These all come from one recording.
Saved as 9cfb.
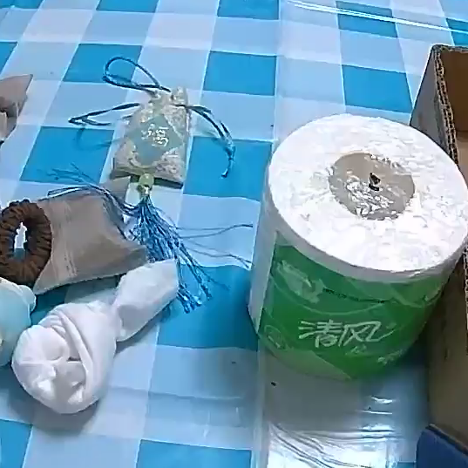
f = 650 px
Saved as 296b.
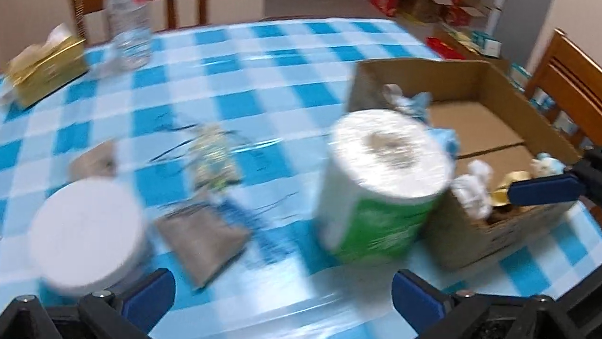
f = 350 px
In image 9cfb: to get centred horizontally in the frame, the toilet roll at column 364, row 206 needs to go left.
